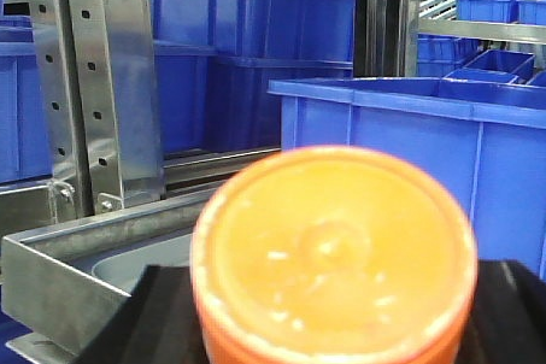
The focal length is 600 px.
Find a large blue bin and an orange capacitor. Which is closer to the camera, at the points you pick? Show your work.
Large blue bin: pixel (469, 154), depth ≈ 54.8 cm
Orange capacitor: pixel (335, 246), depth ≈ 9.4 cm
Compare the depths: 9.4 < 54.8
Closer: orange capacitor
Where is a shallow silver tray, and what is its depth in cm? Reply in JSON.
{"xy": [53, 287], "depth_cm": 49.9}
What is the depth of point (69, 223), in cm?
58.1
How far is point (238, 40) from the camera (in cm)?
97.2
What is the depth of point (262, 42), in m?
1.003
